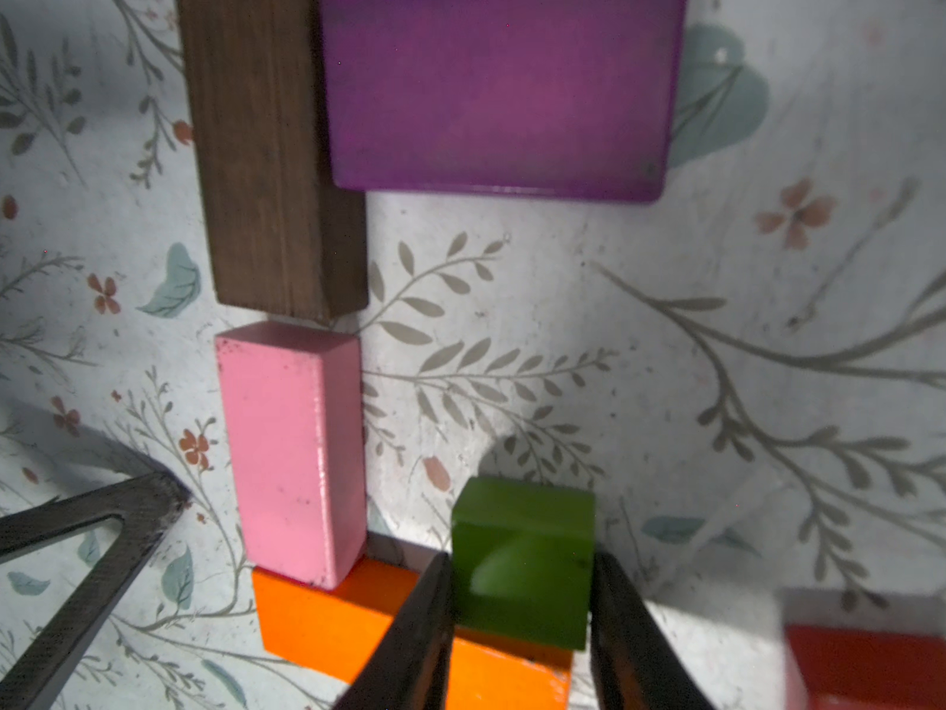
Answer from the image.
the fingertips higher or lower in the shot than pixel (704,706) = higher
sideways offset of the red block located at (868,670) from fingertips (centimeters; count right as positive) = +7
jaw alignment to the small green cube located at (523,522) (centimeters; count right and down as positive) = [+0, -2]
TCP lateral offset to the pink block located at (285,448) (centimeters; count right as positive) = -6
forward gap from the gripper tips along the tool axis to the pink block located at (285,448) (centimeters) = 1
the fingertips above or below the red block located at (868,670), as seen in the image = above
